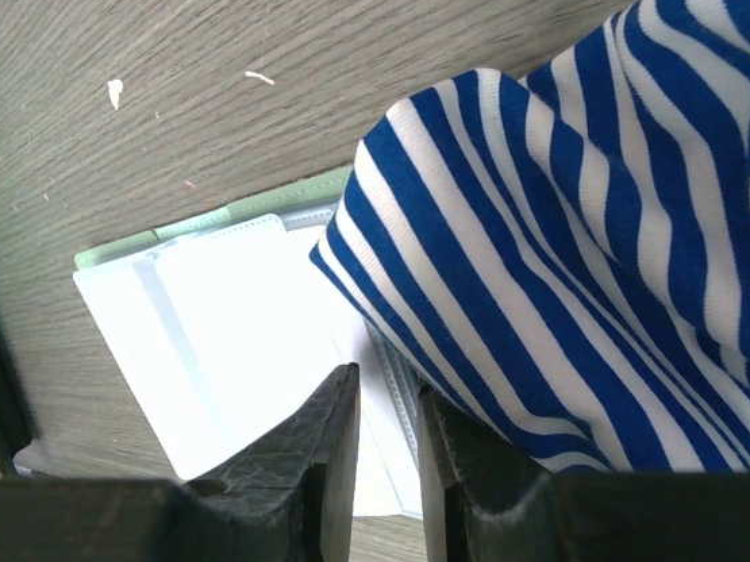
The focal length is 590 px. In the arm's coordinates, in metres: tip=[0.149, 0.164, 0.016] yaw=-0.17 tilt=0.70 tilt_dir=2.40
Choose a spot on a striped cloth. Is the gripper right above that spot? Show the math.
Striped cloth: pixel (650, 239)
Where the gripper would land: (386, 384)
Offset right in the picture ≈ 0.056 m
Offset up in the picture ≈ 0.057 m
Picture right, in the arm's axes = (cos(yaw), sin(yaw)) = (cos(-0.17), sin(-0.17)) = (0.986, -0.169)
Picture up, in the arm's axes = (-sin(yaw), cos(yaw)) = (0.169, 0.986)
Move = offset right × picture right + offset up × picture up = 0.056 × (0.986, -0.169) + 0.057 × (0.169, 0.986) = (0.065, 0.047) m
Target = tip + move = (0.149, 0.164) + (0.065, 0.047) = (0.214, 0.211) m
Length of the move = √(0.065² + 0.047²) = 0.080 m
Lined up (within 0.02 m)? 0.080 ≥ 0.02, so no
